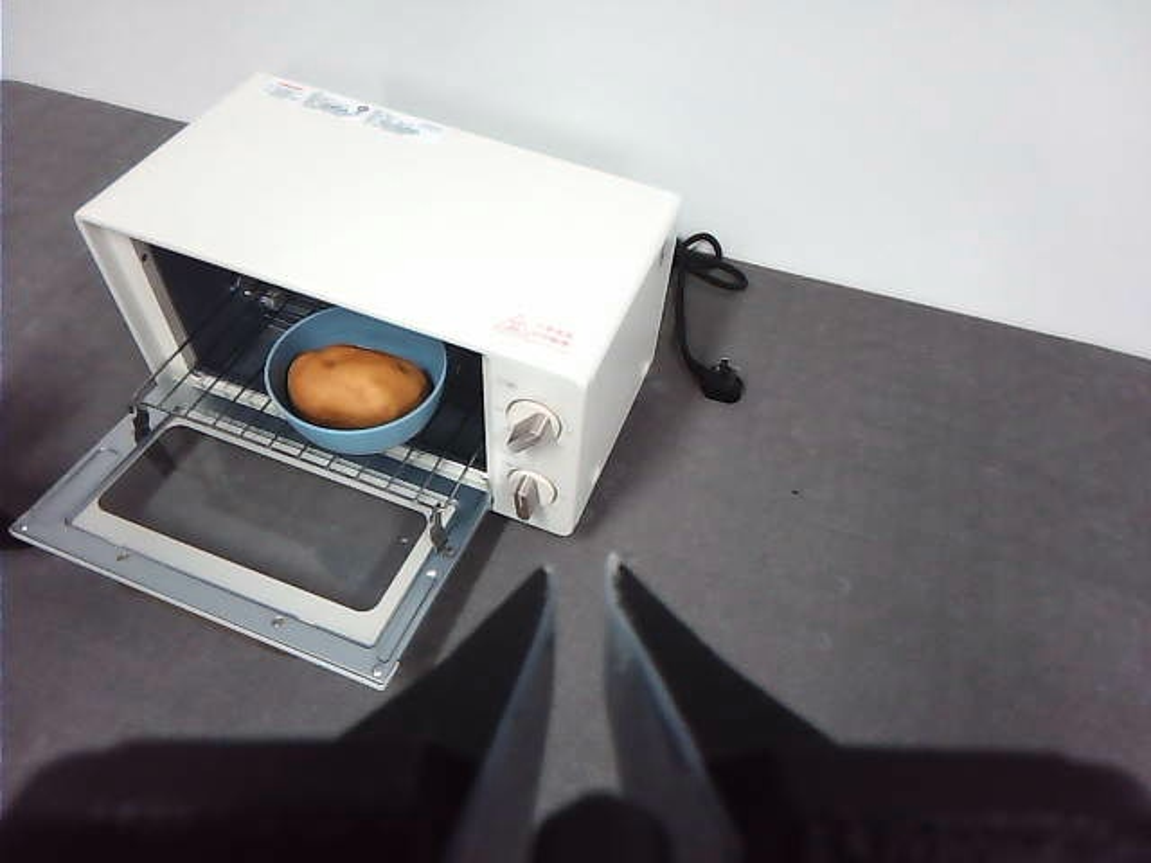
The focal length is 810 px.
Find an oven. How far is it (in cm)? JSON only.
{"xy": [301, 202], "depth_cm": 55.0}
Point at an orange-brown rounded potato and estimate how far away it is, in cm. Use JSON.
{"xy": [342, 385], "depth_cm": 53.6}
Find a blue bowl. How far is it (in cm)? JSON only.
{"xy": [326, 328], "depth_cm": 56.2}
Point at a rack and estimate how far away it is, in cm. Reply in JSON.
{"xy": [209, 385], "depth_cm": 64.0}
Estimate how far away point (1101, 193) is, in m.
0.72
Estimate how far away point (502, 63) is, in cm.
78.4
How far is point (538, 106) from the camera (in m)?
0.81
